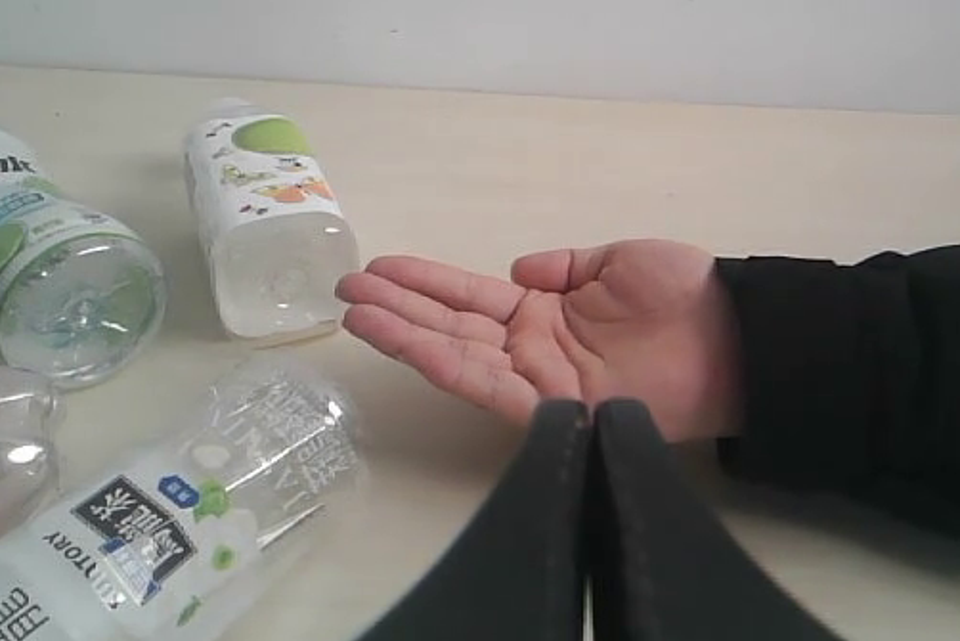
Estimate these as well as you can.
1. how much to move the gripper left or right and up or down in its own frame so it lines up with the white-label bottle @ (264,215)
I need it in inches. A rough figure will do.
left by 5 and down by 3
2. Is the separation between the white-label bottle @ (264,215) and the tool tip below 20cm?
No
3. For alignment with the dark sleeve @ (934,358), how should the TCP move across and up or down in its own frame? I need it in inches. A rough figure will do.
right by 5 and down by 3
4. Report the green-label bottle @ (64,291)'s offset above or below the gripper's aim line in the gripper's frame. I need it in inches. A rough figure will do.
down by 4
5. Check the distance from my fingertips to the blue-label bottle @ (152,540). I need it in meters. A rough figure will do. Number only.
0.20
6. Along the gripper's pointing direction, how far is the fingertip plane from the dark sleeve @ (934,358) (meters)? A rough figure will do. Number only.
0.17
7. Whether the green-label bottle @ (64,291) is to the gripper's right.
No
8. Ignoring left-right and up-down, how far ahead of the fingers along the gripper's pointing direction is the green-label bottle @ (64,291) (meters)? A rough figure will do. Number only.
0.25
